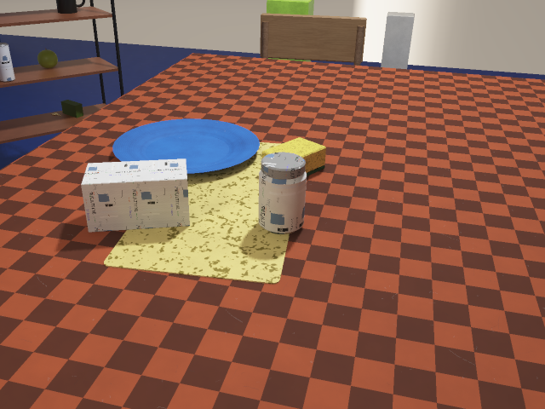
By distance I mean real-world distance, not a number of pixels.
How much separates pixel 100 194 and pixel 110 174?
0.108 feet

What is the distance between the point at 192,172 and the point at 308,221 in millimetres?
216

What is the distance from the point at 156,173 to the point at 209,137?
31.9 centimetres

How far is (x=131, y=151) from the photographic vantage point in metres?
0.94

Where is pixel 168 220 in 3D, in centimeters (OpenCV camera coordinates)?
(-14.2, 2.1, 73.1)

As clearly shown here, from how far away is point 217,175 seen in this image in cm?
88.9

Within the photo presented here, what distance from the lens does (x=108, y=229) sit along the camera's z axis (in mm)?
723

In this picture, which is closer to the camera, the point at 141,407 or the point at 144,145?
the point at 141,407

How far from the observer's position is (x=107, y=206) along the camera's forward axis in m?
0.71

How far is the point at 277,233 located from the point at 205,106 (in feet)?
1.88

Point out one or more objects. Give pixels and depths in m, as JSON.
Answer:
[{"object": "jar", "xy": [282, 192], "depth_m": 0.692}, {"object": "box", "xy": [135, 195], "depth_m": 0.706}, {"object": "plate", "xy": [189, 143], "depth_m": 0.996}]

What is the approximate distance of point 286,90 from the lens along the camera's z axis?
132.9 cm

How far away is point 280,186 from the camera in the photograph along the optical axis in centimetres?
68.8

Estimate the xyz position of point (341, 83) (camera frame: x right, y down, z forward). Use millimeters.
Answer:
(179, -310, 1394)

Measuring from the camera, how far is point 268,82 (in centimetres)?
139.3

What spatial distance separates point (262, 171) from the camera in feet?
2.30

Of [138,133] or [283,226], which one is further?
[138,133]

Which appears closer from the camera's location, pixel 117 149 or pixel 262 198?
pixel 262 198
